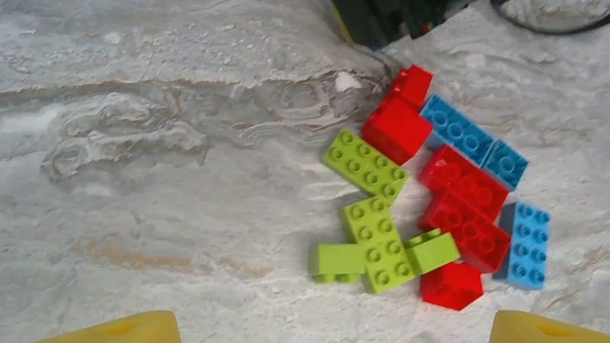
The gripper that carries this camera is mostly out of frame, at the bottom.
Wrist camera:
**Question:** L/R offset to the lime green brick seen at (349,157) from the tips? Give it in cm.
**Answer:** Right by 1.2 centimeters

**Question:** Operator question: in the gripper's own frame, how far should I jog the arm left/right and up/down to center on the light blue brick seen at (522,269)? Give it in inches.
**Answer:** Right by 5.7 inches, then down by 4.6 inches

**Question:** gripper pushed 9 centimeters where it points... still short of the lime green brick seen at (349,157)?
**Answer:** Yes

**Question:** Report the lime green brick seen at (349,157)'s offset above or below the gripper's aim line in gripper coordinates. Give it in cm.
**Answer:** Down by 4.0 centimeters

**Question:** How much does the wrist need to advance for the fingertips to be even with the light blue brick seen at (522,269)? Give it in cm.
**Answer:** 17.6 centimeters

